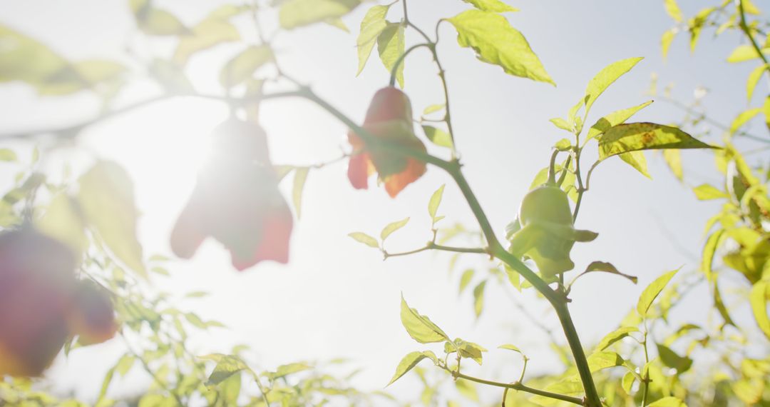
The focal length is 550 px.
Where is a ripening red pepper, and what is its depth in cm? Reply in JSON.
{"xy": [237, 201], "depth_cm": 23.1}
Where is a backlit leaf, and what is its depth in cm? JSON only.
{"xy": [645, 139], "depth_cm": 27.8}
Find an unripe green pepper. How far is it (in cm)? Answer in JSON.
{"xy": [547, 230], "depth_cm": 26.2}
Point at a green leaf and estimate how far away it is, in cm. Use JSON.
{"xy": [113, 210], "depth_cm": 19.6}
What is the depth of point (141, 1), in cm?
21.6
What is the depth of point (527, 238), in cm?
26.4
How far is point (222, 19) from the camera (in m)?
0.241
